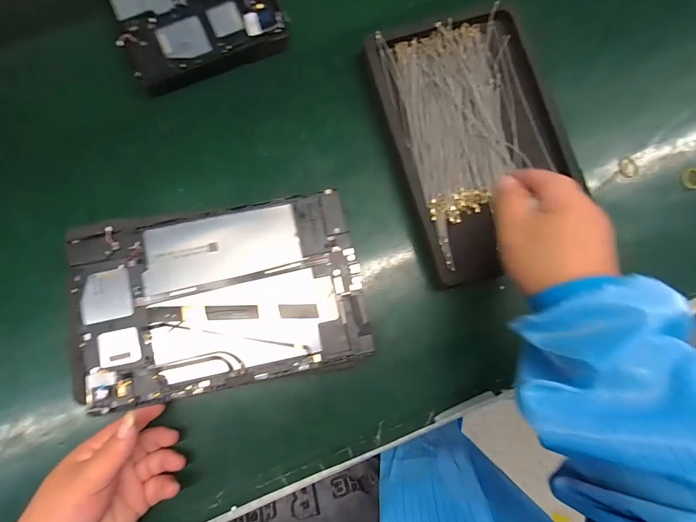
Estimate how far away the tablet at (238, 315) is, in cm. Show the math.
Edge pixels: (72, 323), (362, 274)
True span ≈ 25.2 cm
Span in pixels = √((362 − 72)² + (323 − 274)²) = 294 px
Focal length ≈ 330 px
Depth = focal length × true span ÷ span in pixels = 330 × 25.2 ÷ 294 = 28.3 cm
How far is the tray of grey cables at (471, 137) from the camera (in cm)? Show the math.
Edge pixels: (416, 25), (499, 275)
True span ≈ 24.7 cm
Span in pixels = √((499 − 416)² + (275 − 25)²) = 263 px
Depth = focal length × true span ÷ span in pixels = 330 × 24.7 ÷ 263 = 31.0 cm
